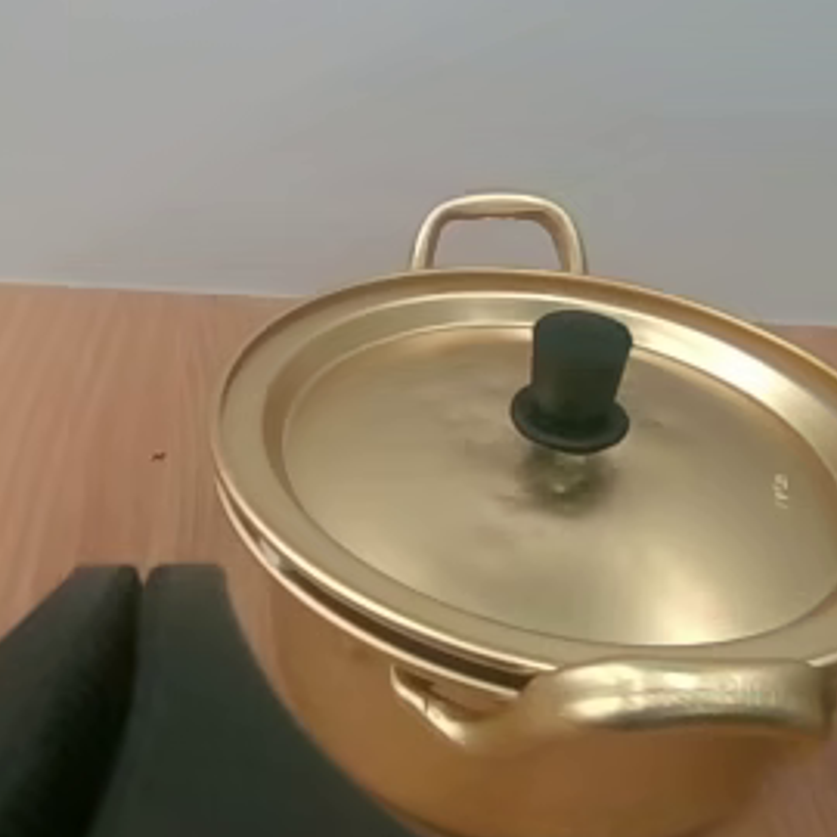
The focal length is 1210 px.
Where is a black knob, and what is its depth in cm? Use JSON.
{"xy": [571, 376], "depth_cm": 27.9}
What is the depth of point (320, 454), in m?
0.291
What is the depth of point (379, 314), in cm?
34.3
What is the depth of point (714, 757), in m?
0.242
